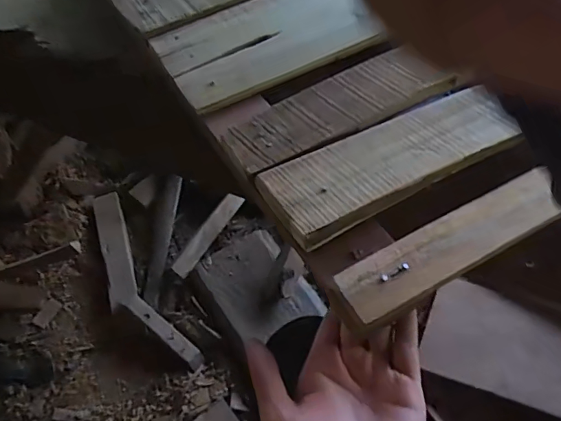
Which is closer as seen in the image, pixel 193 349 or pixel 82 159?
pixel 193 349

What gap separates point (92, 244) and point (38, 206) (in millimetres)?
199

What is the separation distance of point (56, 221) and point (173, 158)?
1.119 feet

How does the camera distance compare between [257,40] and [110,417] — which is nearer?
[257,40]

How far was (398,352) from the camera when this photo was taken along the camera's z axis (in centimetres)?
33.5

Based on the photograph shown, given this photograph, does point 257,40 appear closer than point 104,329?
Yes

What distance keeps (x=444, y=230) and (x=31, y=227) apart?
1.127m

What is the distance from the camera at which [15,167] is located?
1095mm

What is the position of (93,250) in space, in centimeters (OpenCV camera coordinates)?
(-45.6, 9.8, 114.9)

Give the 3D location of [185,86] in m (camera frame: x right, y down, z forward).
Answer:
(-0.094, -0.123, 0.468)

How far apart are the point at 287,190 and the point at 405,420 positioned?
0.176 metres

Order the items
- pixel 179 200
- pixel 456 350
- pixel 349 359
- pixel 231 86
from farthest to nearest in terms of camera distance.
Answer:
pixel 179 200
pixel 456 350
pixel 231 86
pixel 349 359

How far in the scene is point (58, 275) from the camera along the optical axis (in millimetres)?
1130

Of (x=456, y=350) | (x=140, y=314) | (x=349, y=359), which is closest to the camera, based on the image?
(x=349, y=359)

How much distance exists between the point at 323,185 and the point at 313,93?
10.8 cm

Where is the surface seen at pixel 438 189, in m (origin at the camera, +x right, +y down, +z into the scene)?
(0.129, -0.017, 0.395)

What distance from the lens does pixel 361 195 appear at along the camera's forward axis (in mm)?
355

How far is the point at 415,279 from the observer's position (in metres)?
0.322

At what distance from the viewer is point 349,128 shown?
0.400 metres

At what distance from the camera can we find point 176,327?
3.458 feet

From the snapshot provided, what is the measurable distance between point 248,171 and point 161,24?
0.841ft

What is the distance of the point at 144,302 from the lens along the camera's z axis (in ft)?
3.535

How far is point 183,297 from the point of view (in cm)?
111.1
